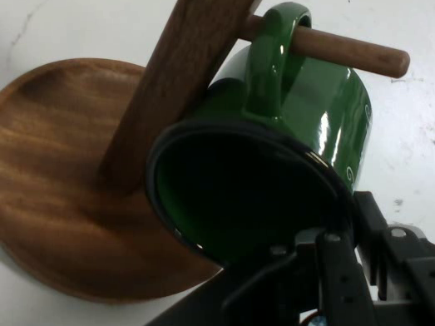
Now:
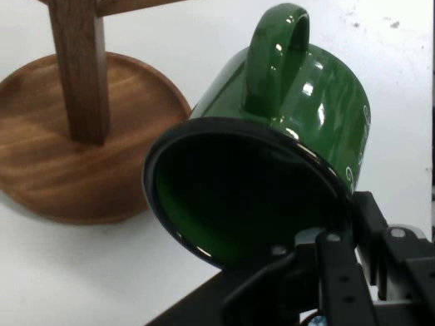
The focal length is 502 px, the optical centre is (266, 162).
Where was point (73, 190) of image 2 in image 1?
[86, 239]
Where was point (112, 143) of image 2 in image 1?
hidden
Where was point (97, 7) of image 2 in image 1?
[249, 16]
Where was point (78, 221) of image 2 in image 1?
[78, 286]
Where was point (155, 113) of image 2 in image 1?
hidden
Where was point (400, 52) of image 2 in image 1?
out of view
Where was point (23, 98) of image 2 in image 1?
[60, 94]
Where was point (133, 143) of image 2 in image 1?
hidden
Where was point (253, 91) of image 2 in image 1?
moved
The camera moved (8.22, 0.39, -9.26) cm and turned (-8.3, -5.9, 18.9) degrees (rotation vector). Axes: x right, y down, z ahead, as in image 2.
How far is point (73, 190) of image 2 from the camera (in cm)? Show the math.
Match in image 1: (86, 239)
Lens distortion: small
Without the rotation = (86, 239) rotated by (8.3, 5.9, -18.9) degrees = (165, 209)
Shift in x = 165 - 73 = 92 px
Pixels from centre = 165 - 266 = -101 px
Depth = (focal length × move right - pixels from centre × move ahead) / shift = (502 × 8.22 - (-101) × (-9.26)) / 92 = (4126.44 - 935.26) / 92 = 3191.18 / 92 = 34.7 cm
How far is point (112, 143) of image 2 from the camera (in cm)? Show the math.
Match in image 1: hidden, so can't triangulate
Estimated depth ≈ 37.4 cm
